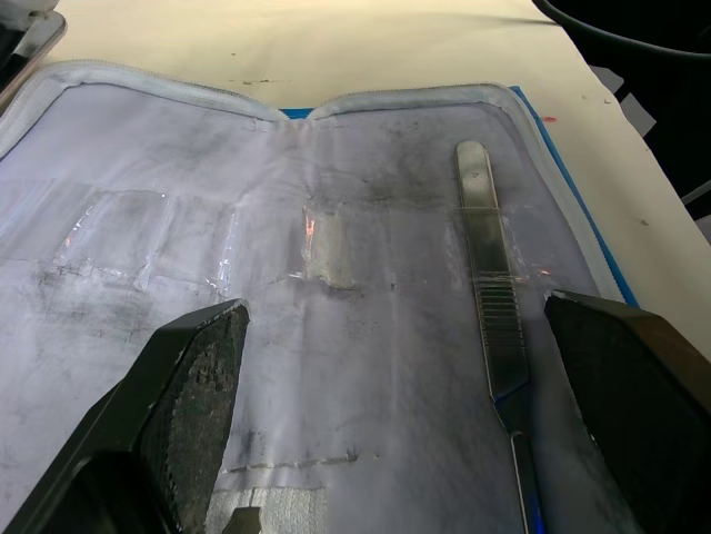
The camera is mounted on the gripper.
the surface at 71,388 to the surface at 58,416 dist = 0.6 centimetres
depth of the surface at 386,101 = 17.6 centimetres
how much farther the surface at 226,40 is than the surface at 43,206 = 11.0 centimetres
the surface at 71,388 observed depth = 9.2 centimetres
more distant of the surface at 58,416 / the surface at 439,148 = The surface at 439,148
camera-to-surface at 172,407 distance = 6.3 centimetres
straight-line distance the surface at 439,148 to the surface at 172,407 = 12.1 centimetres
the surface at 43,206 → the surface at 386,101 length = 12.4 centimetres
